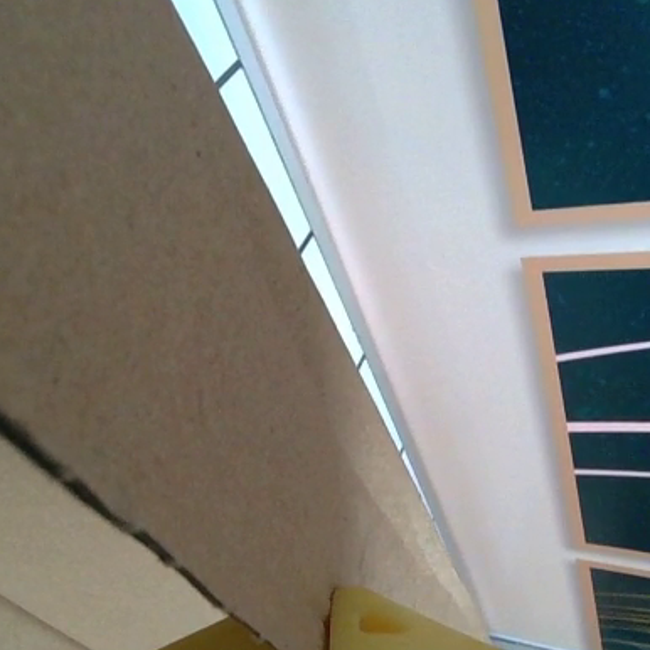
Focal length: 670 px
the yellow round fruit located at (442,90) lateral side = No yellow round fruit visible.
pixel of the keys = Not in this picture.
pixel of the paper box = (24,228)
